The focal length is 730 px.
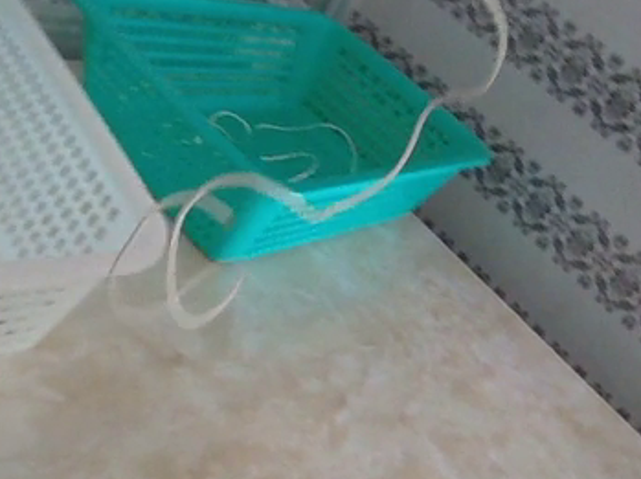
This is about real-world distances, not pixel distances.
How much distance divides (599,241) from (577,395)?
17.1 centimetres

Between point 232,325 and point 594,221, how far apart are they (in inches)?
16.54

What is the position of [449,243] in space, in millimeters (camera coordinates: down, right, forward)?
(4, 151, 845)

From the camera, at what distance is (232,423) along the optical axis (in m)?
0.432

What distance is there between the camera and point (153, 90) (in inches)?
19.58

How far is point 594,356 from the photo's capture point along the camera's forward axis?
748mm

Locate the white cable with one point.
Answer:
(504, 41)

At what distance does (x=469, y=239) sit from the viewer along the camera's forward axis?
0.827 m

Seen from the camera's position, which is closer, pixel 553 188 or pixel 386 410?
pixel 386 410

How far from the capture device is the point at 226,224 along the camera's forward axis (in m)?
0.509

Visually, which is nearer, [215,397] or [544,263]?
[215,397]

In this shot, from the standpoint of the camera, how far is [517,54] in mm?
767

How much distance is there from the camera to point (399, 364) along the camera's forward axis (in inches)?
21.98

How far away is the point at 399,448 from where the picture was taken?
48.5 centimetres

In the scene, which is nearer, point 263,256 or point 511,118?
point 263,256

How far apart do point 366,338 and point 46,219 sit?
0.259 metres

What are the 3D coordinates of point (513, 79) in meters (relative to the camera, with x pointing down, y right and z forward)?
(-0.171, 0.207, 0.773)

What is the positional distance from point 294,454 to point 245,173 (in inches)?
6.94
